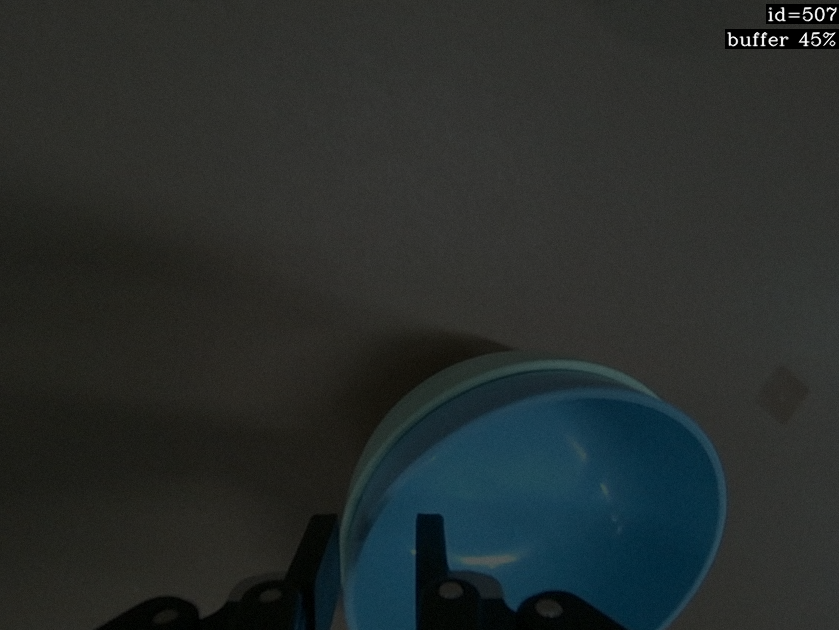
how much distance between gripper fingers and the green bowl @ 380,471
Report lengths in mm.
22 mm
